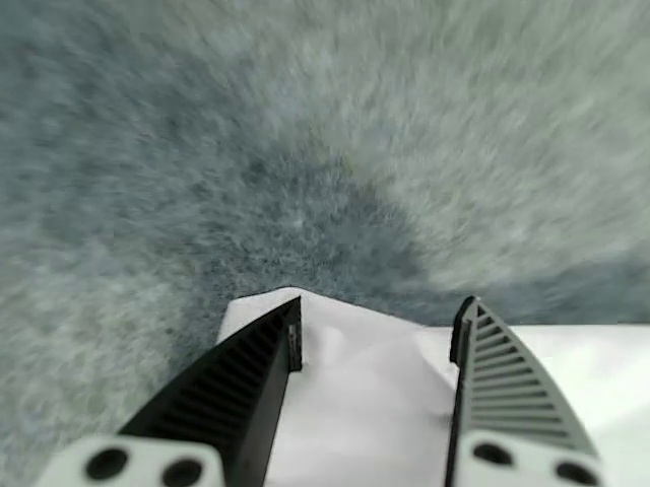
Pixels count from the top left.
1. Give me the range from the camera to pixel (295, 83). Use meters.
0.119 m.
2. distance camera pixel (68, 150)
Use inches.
4.8 in.
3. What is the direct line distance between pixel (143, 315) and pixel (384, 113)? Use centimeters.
8.8 cm.
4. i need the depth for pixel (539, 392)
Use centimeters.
8.8 cm.
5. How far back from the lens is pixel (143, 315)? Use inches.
5.3 in.
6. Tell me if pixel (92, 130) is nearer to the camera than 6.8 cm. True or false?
False.
